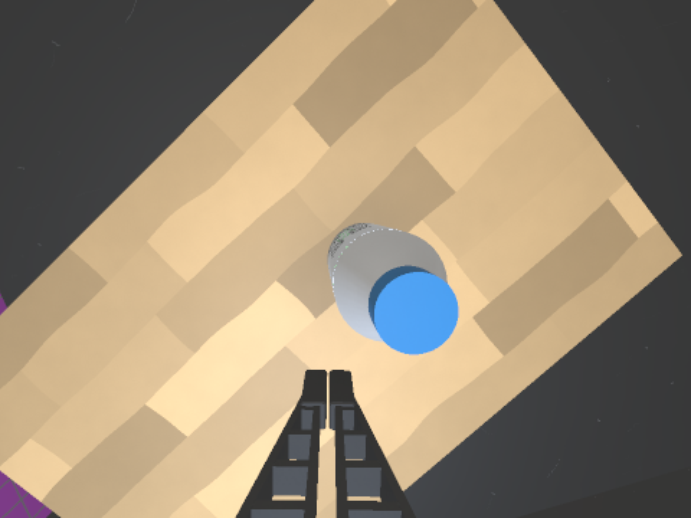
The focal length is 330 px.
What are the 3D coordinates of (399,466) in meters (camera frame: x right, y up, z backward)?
(0.044, -0.169, -0.273)

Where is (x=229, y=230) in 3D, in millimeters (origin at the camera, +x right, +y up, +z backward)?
(-82, 20, -234)

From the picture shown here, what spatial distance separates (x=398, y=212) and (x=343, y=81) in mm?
96

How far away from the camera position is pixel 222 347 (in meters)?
0.25

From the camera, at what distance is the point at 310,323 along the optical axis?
0.818 ft

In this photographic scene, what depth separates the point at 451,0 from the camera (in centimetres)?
22.5

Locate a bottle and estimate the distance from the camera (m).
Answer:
[399,295], 0.117 m

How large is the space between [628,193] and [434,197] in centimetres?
14.5

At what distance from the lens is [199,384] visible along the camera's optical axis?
249mm

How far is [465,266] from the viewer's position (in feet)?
0.83

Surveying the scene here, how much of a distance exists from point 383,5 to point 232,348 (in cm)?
26.0

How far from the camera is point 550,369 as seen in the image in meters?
0.27

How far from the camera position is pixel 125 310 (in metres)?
0.24

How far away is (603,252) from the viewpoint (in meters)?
0.26

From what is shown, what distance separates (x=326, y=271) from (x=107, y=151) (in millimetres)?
170
